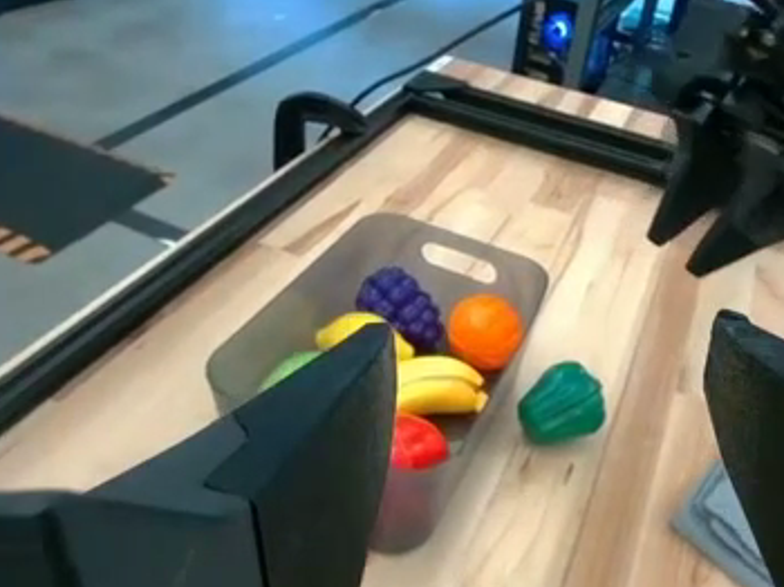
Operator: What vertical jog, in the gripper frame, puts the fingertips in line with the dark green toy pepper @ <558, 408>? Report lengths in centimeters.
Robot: 20.4 down
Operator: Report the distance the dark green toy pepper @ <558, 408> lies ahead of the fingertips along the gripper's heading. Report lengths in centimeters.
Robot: 28.5
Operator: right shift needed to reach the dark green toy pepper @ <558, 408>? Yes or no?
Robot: Yes
